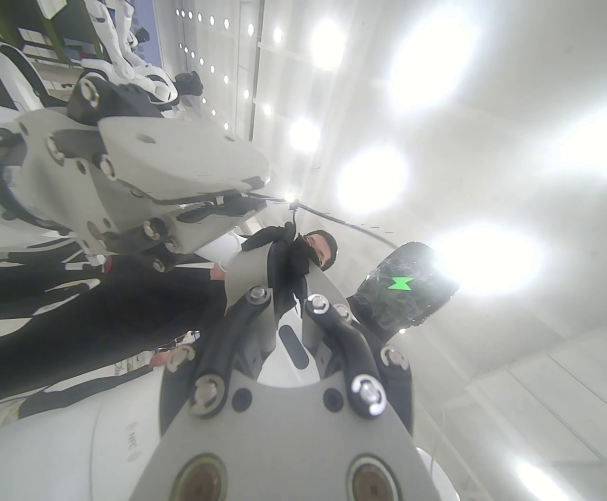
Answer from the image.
Find the distance between the point at <340, 22> and the camera. [m] Answer in JSON.
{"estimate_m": 3.51}
From the camera's point of view, is the point at <458, 160> or the point at <349, 28> farther away? Answer in JSON.
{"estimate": "point at <349, 28>"}
How much distance separates the camera from the point at <99, 403> in m? Answer in JSON.
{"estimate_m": 0.29}
Can you tell me which is farther away, the point at <499, 444> or the point at <508, 95>? Answer in JSON.
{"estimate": "point at <499, 444>"}
What's the depth of the point at <352, 105> in this frame in m? Answer in JSON.
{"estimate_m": 3.76}
What distance separates the point at <499, 444> from the point at <340, 22> in m? Answer in JSON.
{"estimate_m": 7.06}
